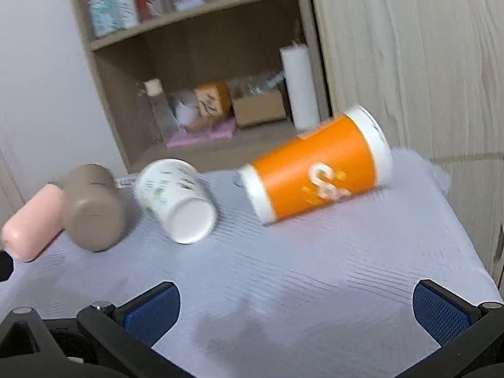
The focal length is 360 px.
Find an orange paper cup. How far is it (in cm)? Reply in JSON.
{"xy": [344, 158], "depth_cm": 33.3}
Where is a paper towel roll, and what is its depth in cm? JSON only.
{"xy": [295, 57], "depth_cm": 69.7}
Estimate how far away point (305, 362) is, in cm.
21.9
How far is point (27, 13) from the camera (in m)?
0.892
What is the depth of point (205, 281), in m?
0.301
